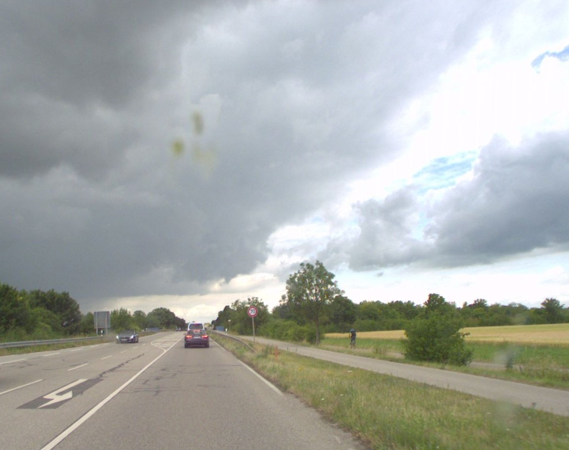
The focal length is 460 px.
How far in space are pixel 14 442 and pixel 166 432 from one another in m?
2.09

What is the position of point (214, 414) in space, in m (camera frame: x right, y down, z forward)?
(-1.19, 3.19, 7.54)

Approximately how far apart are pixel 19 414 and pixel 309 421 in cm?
508

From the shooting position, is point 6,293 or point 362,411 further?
point 6,293

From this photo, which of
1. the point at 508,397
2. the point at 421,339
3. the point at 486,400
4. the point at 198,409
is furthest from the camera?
the point at 421,339

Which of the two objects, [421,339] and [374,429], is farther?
[421,339]

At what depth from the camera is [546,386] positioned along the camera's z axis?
39.7 ft

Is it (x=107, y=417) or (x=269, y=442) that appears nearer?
(x=269, y=442)

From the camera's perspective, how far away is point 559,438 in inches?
231

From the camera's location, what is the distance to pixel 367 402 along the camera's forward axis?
8.04 metres

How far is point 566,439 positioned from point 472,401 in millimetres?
2974

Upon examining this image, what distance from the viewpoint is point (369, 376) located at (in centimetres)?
1299

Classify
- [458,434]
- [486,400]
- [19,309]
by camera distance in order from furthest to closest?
[19,309], [486,400], [458,434]

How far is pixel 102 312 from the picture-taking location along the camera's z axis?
2099 inches

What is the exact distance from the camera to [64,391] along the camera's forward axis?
32.4 ft

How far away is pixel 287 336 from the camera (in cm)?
4722

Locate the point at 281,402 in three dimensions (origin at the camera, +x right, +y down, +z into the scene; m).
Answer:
(-0.05, 3.47, 9.05)

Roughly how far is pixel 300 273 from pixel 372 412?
32307 mm

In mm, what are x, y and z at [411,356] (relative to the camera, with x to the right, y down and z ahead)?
(5511, 5782, 21529)

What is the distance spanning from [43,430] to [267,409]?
3994 mm

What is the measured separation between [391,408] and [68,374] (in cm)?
1087

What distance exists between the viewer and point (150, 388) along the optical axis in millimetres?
10657

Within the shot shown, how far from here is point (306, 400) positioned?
881cm
